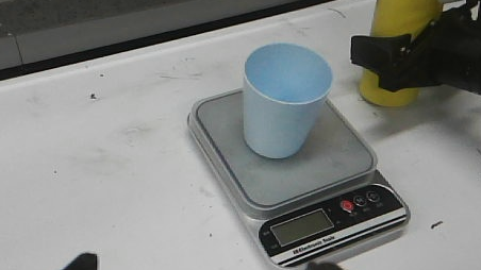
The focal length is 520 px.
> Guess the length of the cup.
Approximately 3.9 in.
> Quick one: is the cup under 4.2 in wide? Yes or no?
Yes
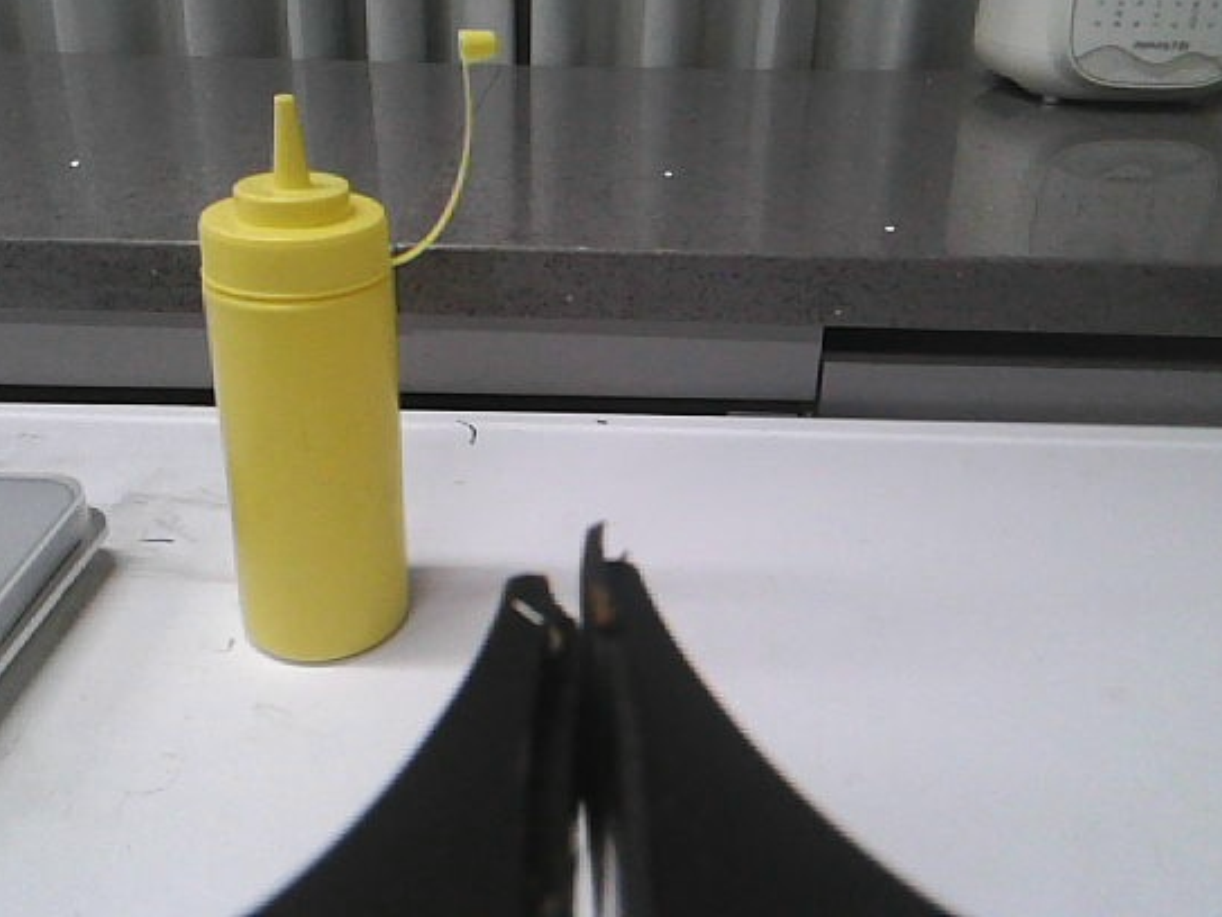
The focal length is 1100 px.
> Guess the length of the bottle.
Approximately 7.9 in.
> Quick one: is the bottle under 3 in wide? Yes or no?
Yes
